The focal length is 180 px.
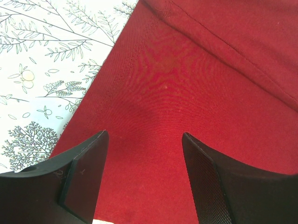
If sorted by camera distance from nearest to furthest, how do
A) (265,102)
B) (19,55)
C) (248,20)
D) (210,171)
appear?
(210,171) < (19,55) < (248,20) < (265,102)

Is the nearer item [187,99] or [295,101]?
[187,99]

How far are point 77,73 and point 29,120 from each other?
0.065 m

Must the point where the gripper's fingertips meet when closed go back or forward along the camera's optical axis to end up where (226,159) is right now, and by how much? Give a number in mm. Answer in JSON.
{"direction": "back", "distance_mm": 61}

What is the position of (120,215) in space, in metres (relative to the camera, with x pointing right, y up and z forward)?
(-0.032, -0.127, 0.229)

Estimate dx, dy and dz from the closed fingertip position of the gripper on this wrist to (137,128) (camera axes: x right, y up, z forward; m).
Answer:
(-0.007, 0.002, 0.047)

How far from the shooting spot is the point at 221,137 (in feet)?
0.723

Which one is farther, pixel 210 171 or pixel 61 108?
pixel 61 108

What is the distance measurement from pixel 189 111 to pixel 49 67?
5.72 inches

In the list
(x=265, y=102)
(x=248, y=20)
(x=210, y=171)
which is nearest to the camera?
(x=210, y=171)

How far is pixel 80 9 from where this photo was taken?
153 millimetres

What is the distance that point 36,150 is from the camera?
18.3 centimetres

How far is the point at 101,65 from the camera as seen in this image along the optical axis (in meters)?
0.170

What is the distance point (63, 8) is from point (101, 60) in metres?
0.051

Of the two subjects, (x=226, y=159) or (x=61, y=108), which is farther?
(x=61, y=108)

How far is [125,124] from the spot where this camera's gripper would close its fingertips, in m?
0.047

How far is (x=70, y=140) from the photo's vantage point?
0.187m

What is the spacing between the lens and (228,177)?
6.6 centimetres

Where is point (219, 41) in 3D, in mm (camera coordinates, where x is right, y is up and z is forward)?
(74, 72, 181)

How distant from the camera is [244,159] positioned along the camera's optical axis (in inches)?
9.37

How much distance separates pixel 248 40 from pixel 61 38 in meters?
0.182

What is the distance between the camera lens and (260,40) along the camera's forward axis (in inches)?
7.42

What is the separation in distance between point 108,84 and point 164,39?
0.068 metres

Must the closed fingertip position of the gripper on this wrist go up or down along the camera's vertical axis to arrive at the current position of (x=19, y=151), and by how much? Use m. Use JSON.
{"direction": "down", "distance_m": 0.020}

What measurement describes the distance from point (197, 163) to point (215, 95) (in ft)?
0.389

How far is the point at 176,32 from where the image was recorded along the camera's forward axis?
17.3 centimetres

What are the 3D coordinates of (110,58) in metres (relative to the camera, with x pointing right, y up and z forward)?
(-0.032, 0.051, 0.169)
